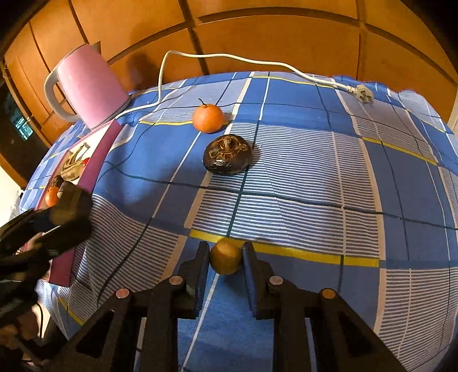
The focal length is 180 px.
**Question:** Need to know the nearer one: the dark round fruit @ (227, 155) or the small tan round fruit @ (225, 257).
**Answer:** The small tan round fruit, by the look of it.

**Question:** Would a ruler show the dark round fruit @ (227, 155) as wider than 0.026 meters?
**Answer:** yes

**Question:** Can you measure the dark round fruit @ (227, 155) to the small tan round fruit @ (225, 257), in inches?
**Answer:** Straight line: 3.5 inches.

